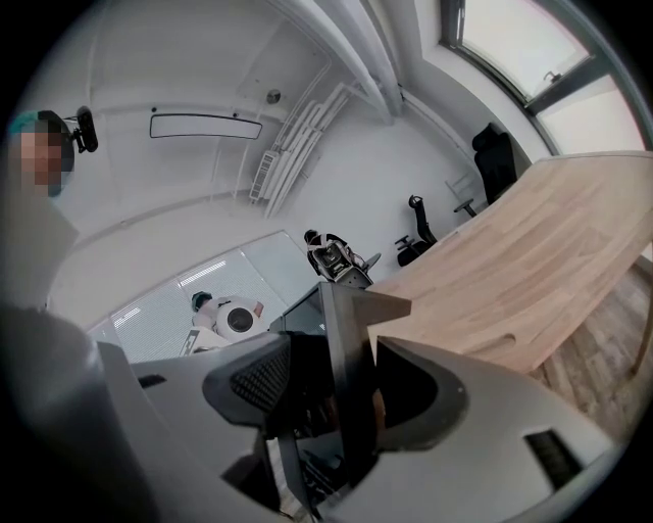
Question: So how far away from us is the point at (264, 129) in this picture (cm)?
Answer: 206.5 centimetres.

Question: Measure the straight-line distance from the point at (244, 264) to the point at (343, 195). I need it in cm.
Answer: 213.8 centimetres.

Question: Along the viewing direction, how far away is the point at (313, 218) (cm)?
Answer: 313.8 centimetres.

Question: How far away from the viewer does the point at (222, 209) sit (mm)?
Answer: 2725 millimetres.

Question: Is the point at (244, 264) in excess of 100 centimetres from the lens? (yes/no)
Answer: Yes.

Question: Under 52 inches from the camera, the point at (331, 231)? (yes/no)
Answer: No.

